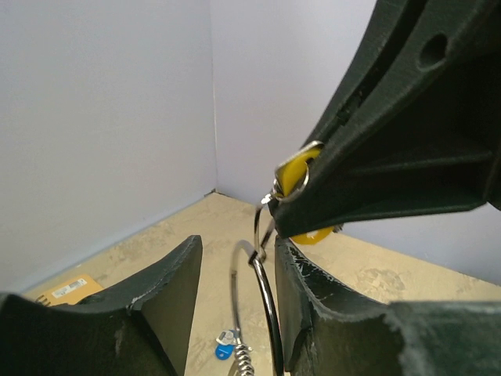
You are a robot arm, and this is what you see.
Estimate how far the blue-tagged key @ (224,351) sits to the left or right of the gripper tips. Left 3.4 centimeters
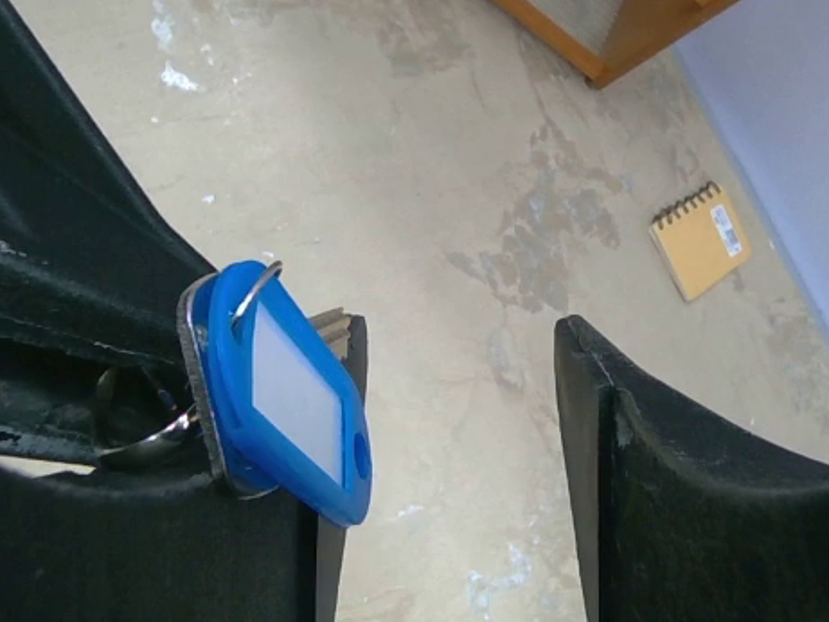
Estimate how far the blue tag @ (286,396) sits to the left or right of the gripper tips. Left 2.2 centimeters
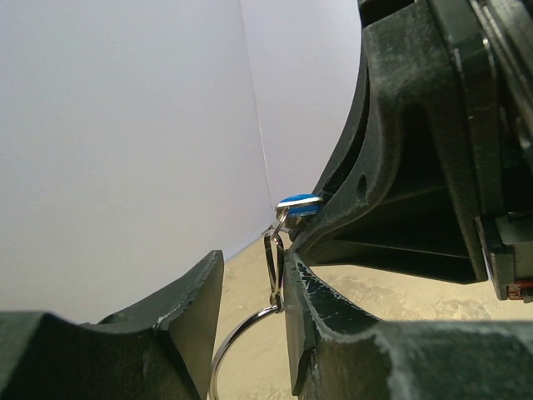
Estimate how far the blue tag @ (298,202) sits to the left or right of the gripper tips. Right 2.0 centimeters
